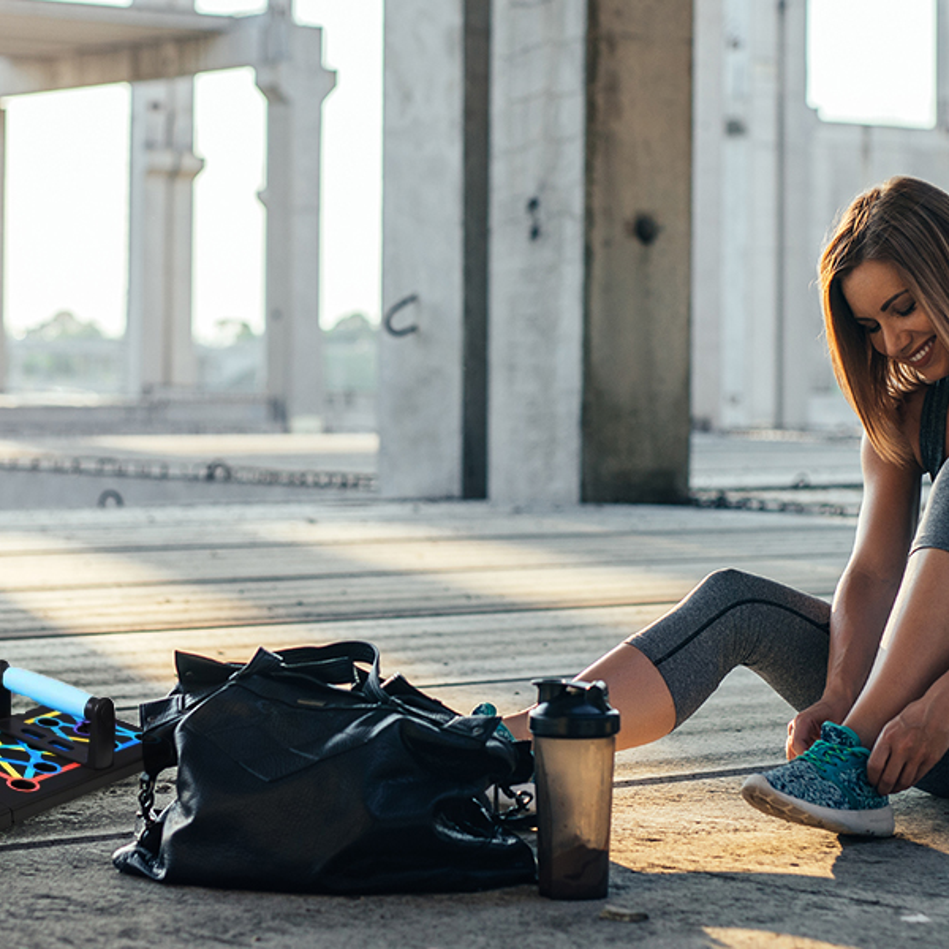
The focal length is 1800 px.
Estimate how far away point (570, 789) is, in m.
1.933
